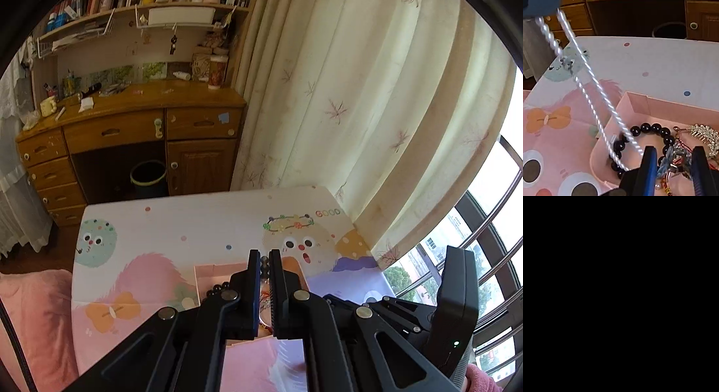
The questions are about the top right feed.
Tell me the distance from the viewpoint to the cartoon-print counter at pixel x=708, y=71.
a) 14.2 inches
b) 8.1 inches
a
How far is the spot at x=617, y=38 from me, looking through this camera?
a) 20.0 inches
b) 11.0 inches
a
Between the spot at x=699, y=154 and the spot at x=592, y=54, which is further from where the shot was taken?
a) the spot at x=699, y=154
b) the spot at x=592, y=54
b
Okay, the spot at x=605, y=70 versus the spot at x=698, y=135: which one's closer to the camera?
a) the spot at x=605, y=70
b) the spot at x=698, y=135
b
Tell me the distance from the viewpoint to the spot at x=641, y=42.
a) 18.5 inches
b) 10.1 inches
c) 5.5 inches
a
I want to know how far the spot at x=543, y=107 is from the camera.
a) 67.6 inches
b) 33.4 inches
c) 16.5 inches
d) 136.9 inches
c
